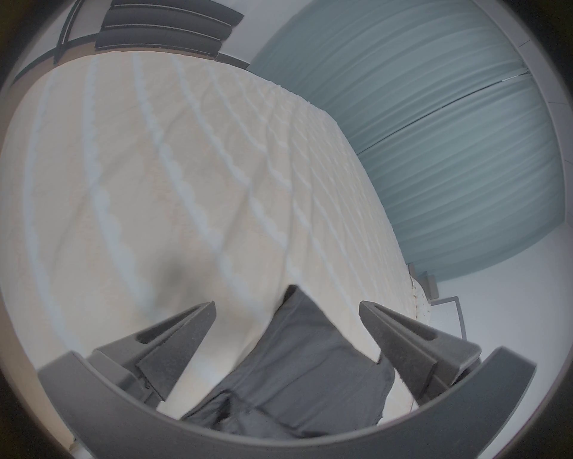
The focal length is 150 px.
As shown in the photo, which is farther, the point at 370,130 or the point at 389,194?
the point at 389,194

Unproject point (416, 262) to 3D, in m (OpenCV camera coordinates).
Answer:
(1.486, 0.368, 1.417)

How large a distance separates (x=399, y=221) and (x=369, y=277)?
131.1 cm

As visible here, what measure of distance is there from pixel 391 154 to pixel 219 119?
4.834 ft

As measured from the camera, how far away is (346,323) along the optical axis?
261 millimetres

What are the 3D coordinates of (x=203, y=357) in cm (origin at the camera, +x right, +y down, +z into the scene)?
(-7.1, 11.1, 10.1)

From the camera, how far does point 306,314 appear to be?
18.8 cm

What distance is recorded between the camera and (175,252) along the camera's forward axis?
0.384 feet

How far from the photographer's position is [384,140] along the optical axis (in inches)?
43.48

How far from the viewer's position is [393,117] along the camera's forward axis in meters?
0.971

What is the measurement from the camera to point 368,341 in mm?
302

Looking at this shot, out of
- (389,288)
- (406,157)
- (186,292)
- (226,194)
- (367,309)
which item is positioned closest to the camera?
(367,309)

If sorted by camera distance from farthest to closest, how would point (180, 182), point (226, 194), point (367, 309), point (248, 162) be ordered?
point (248, 162) > point (226, 194) > point (180, 182) > point (367, 309)

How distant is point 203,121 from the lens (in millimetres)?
182

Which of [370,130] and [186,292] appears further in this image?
[370,130]

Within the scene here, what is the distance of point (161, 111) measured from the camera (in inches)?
5.24

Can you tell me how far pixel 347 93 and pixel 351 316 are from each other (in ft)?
5.457

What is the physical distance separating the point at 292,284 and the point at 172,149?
0.220 meters

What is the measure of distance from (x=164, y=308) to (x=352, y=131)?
1633mm

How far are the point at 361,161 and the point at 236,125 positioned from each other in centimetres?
140.1

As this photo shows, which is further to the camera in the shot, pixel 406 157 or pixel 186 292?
pixel 406 157

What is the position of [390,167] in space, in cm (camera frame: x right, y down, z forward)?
(94.8, -56.0, 117.9)

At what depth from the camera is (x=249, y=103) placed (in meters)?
0.281
